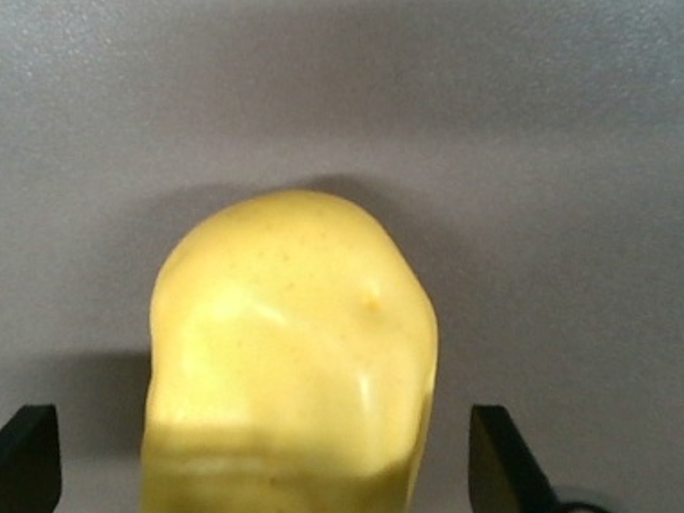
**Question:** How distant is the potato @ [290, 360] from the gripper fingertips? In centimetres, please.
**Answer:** 5.2 cm

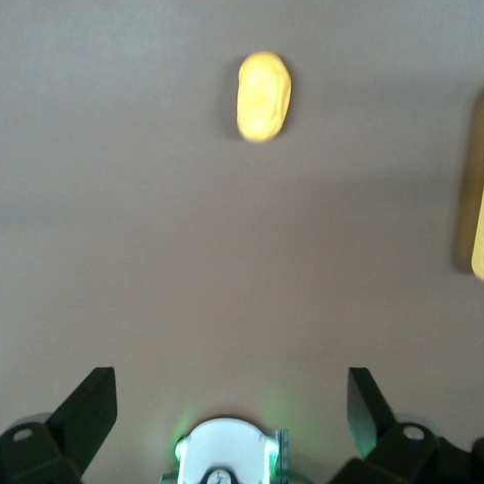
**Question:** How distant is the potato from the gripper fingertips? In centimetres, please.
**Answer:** 33.3 cm

